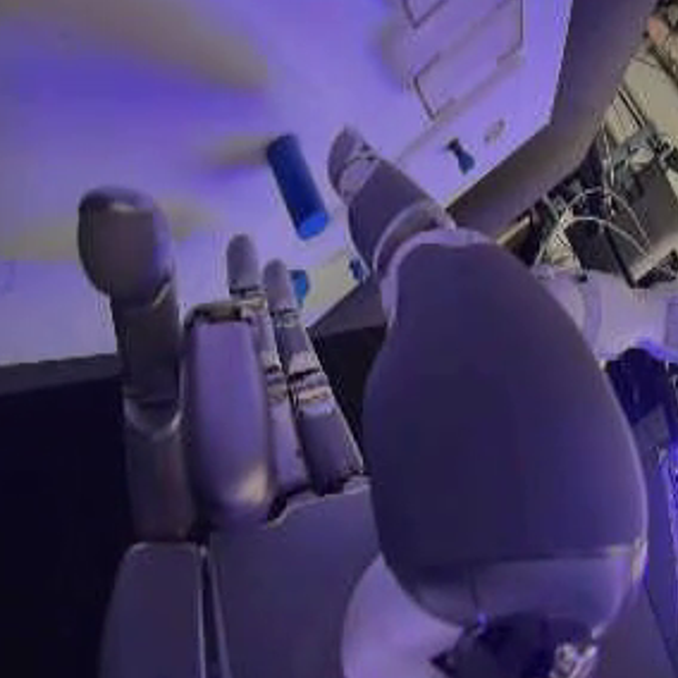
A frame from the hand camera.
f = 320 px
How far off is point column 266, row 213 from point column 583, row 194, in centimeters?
82.2 cm
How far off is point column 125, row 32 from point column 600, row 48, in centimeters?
37.5 cm
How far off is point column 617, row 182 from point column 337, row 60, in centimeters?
168.2 cm
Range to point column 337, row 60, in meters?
0.123 m
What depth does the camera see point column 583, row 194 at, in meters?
0.625 m
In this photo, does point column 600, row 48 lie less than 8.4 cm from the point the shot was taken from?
no
